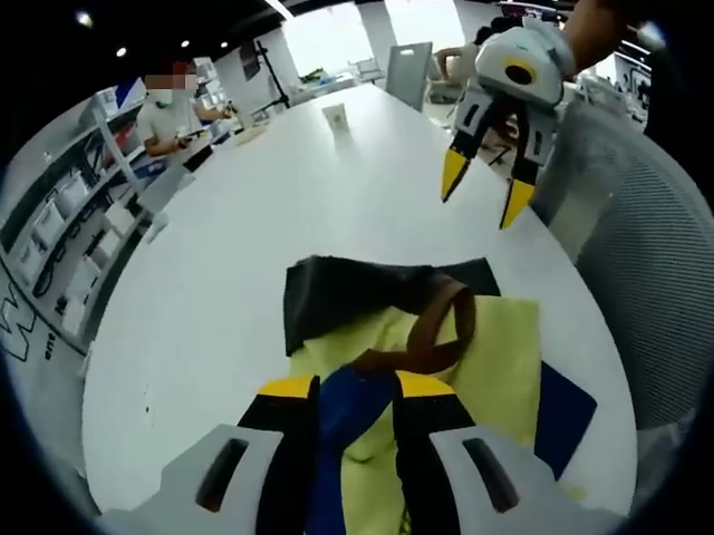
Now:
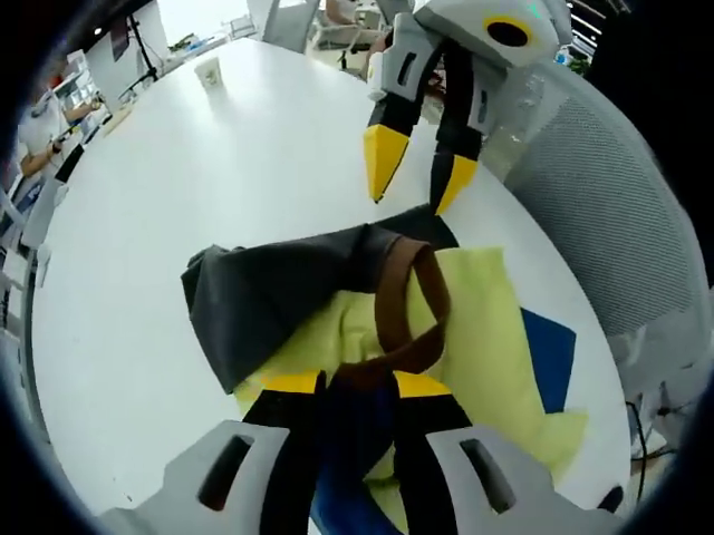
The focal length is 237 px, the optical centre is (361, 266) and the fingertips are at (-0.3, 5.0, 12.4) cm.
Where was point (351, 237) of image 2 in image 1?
[414, 271]
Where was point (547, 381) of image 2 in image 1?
[548, 440]
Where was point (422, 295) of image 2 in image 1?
[453, 326]
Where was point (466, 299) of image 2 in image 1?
[492, 338]
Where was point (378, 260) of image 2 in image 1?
[428, 292]
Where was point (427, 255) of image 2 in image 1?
[468, 297]
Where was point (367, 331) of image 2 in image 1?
[401, 339]
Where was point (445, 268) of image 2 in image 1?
[480, 309]
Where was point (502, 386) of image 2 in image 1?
[498, 423]
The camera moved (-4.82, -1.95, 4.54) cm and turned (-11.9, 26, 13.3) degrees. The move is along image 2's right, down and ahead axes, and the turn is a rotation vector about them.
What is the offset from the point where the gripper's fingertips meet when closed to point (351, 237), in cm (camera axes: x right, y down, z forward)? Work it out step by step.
Match in image 1: (414, 271)
Lens distortion: small
Without the rotation = (414, 271) rotated by (11.9, -26, -13.3) degrees = (299, 221)
Parallax in x = 299 − 351 = -52 px
Pixels from centre = 299 − 361 = -62 px
Depth = (focal length × move right − pixels from centre × move ahead) ÷ parallax = (237 × (-4.82) − (-62) × 4.54) ÷ (-52) = (-1142.34 − (-281.48)) ÷ (-52) = -860.86 ÷ (-52) = 16.6 cm
Right of the camera = (x − centre x) × depth ÷ focal length = (351 − 361) × 16.6 ÷ 237 = -0.7 cm
Down from the camera = (y − centre y) × depth ÷ focal length = (237 − 266) × 16.6 ÷ 237 = -2.0 cm
Offset = (right, down, depth) − fingertips = (-0.7, -2.0, 16.6) − (-0.3, 5.0, 12.4) = (-0.4, -7.0, 4.2) cm
Between the fingers? no
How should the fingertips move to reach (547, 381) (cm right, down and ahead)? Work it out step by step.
Match in image 1: (548, 440)
Lens distortion: too large to triangulate
Depth by eye ≈ 13.0 cm
Right of the camera ≈ 15.1 cm
Down from the camera ≈ 9.4 cm
Offset = (right, down, depth) − fingertips = (15.1, 9.4, 13.0) − (-0.3, 5.0, 12.4) = (15.4, 4.4, 0.6) cm
Between the fingers? no
